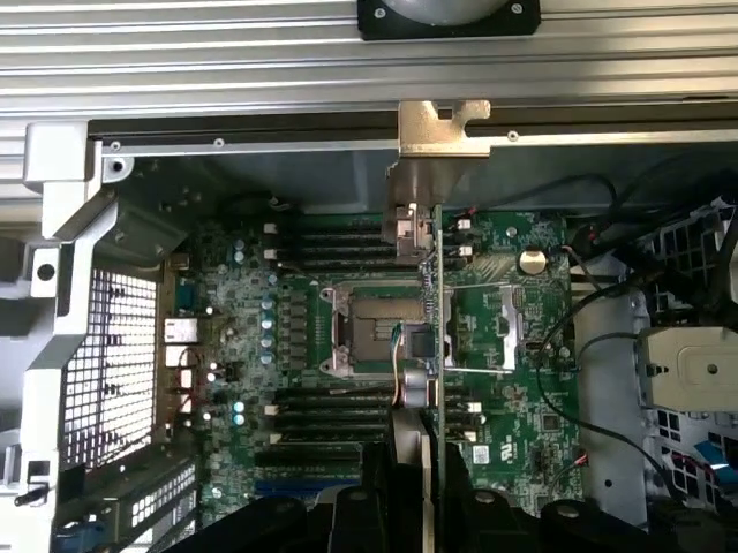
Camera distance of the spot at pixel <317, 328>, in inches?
13.8 inches or so.
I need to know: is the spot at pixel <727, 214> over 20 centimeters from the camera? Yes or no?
yes
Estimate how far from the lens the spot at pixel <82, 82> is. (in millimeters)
Around 404 millimeters.
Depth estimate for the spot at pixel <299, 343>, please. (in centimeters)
Approximately 34.6 centimeters.
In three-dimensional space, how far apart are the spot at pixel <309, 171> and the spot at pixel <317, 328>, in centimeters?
My estimate is 14.1 centimeters.
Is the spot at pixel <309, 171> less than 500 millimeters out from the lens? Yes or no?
yes
